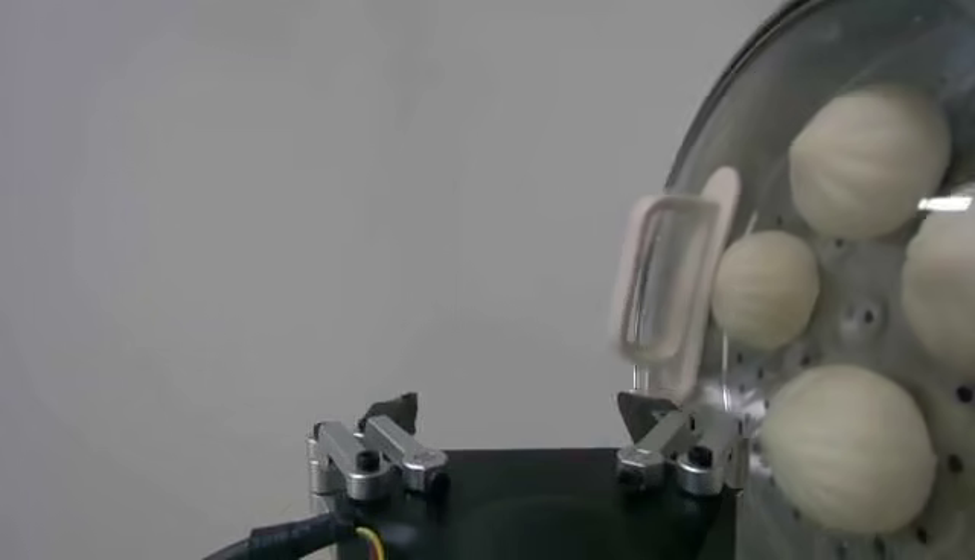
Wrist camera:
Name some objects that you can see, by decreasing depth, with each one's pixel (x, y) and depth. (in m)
- metal steamer pot: [728, 178]; 0.333 m
- white steamed bun: [767, 285]; 0.302 m
- white steamed bun: [863, 165]; 0.229 m
- white steamed bun: [847, 448]; 0.227 m
- white steamed bun: [939, 270]; 0.167 m

